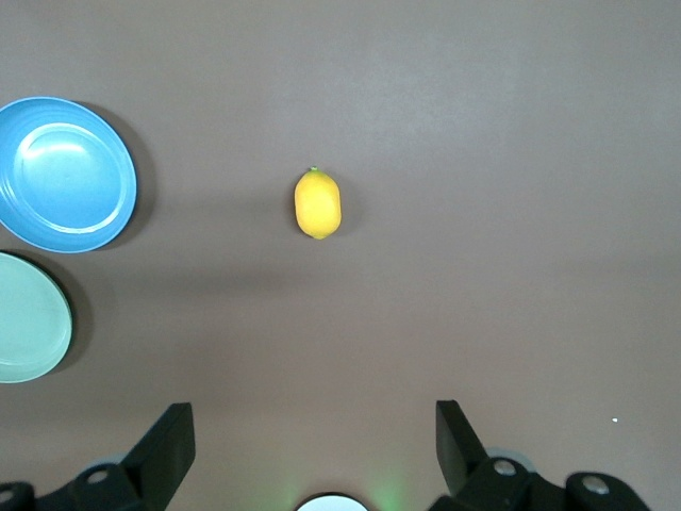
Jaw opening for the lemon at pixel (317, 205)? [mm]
60 mm
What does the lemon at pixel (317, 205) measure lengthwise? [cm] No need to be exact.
9 cm
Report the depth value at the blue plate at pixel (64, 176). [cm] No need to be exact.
54 cm
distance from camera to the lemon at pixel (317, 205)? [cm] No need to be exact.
51 cm
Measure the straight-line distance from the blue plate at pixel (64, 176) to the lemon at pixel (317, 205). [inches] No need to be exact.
13 in
